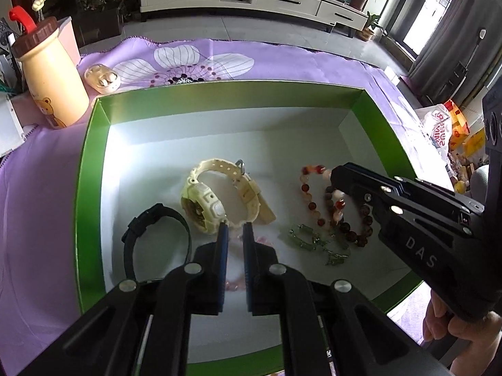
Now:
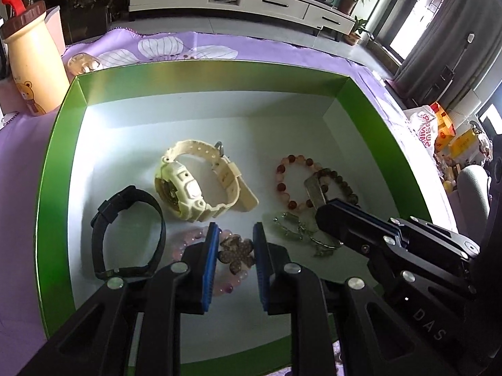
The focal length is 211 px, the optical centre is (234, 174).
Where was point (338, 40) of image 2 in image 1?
[352, 36]
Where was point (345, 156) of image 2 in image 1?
hidden
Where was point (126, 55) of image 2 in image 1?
[143, 66]
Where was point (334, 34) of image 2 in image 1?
[347, 29]
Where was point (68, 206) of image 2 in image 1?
[100, 222]
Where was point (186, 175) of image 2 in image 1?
[211, 196]
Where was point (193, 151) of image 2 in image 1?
[215, 168]
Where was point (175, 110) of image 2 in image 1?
[196, 127]
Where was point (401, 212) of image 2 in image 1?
hidden
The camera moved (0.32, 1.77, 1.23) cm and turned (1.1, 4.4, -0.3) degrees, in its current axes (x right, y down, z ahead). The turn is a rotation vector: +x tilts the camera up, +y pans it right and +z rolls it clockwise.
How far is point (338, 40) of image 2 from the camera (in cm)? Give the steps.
Match in image 1: (352, 36)
Lens distortion: too large to triangulate
Depth ≈ 169.9 cm
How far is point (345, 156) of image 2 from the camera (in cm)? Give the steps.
Match in image 1: hidden, so can't triangulate
Depth ≈ 22.6 cm
